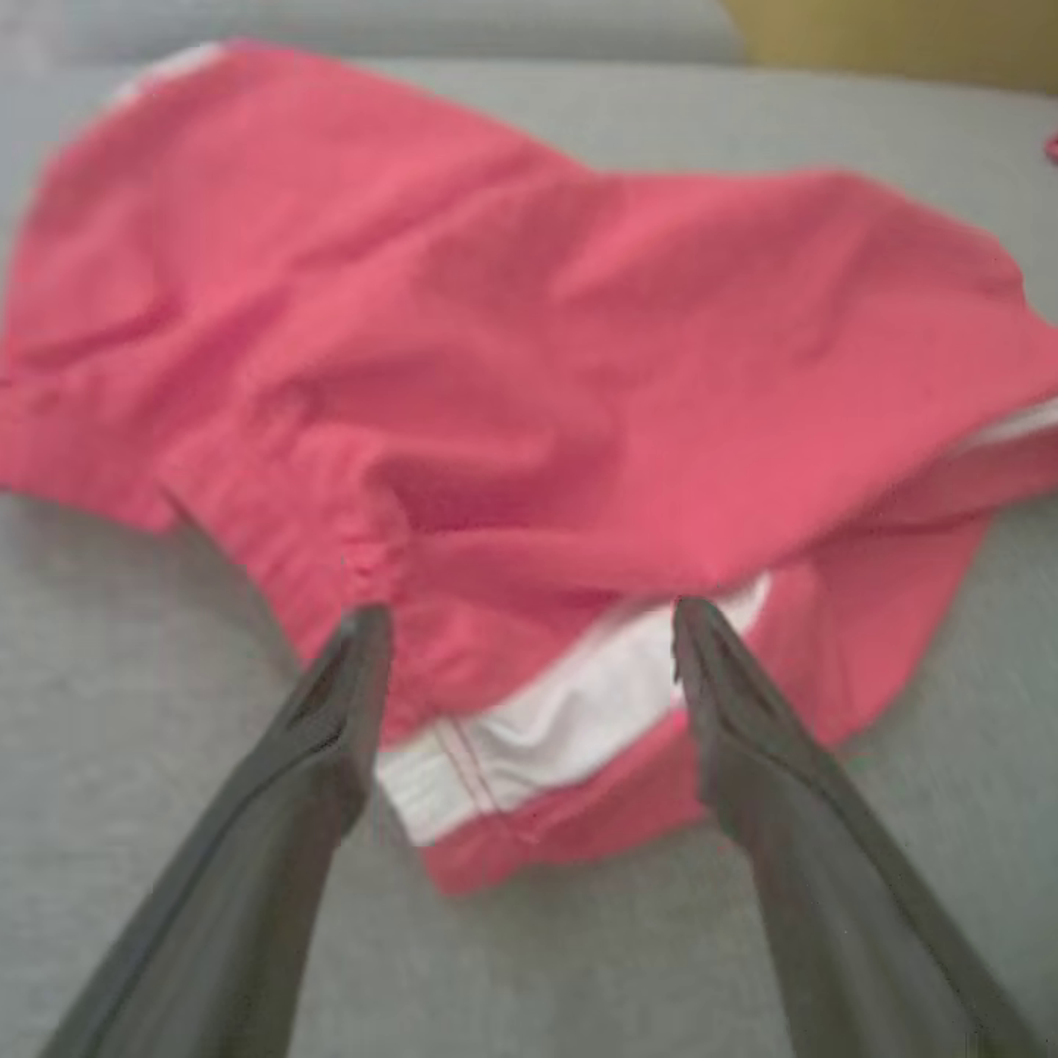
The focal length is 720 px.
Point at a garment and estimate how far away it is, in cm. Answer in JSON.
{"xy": [525, 391], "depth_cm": 16.4}
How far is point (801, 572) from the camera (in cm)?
17.4
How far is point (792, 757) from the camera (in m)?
0.076
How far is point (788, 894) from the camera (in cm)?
7.0
